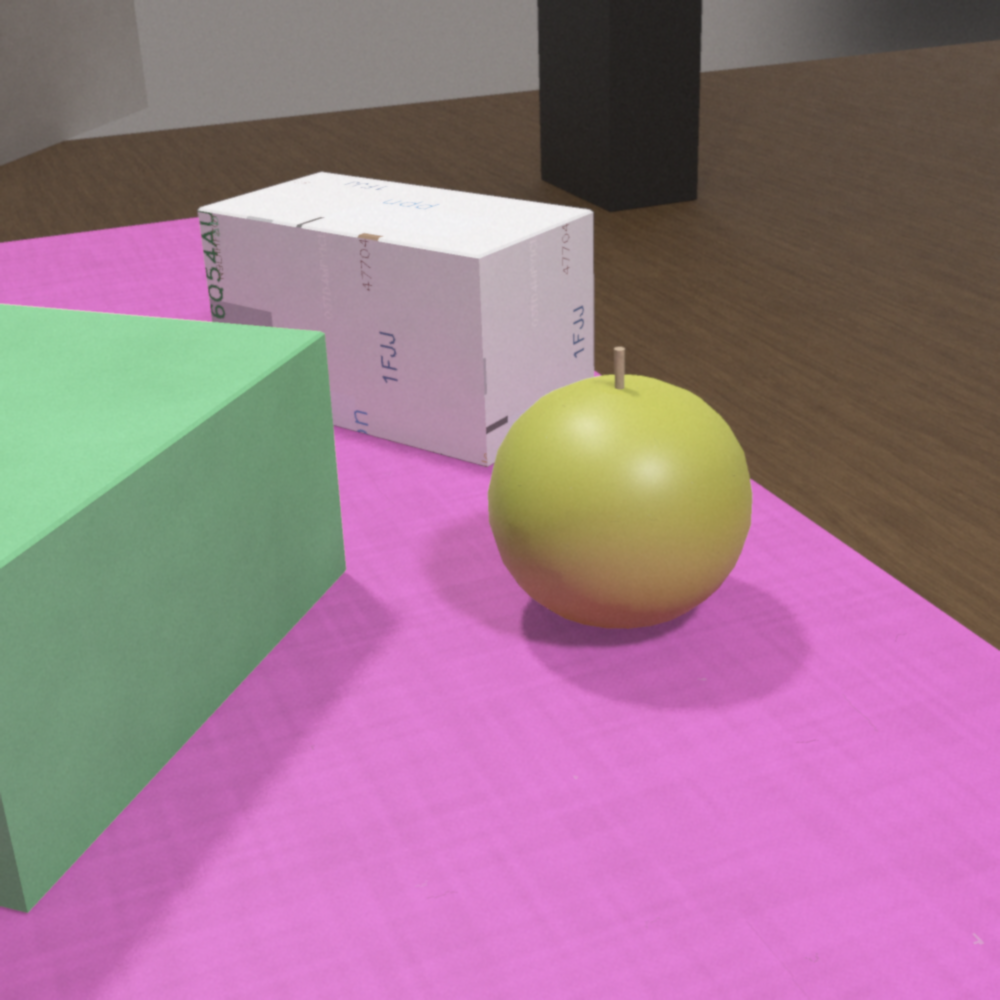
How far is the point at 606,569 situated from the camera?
1.099 feet

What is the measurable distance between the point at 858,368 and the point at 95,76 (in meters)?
3.25

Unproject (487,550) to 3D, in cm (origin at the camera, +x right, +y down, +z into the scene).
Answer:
(-0.4, 1.5, 40.9)

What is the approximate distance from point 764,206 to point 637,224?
35.4 cm

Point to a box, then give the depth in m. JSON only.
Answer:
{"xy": [413, 300], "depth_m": 0.453}

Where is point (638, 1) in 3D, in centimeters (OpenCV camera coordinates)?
(32.6, -117.4, 333.4)

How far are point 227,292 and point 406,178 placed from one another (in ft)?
11.62

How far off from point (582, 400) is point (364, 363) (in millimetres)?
147

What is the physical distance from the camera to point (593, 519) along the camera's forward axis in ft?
1.09

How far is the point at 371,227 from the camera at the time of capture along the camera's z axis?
0.47 metres

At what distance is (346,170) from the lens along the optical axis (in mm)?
4063

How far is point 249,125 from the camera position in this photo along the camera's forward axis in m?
4.74

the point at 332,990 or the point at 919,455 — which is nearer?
the point at 332,990

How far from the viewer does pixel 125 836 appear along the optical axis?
0.975 ft

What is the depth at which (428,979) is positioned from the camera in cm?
25.7

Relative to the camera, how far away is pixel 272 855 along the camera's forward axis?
290 millimetres

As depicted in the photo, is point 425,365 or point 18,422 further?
point 425,365

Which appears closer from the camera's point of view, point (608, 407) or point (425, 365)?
point (608, 407)
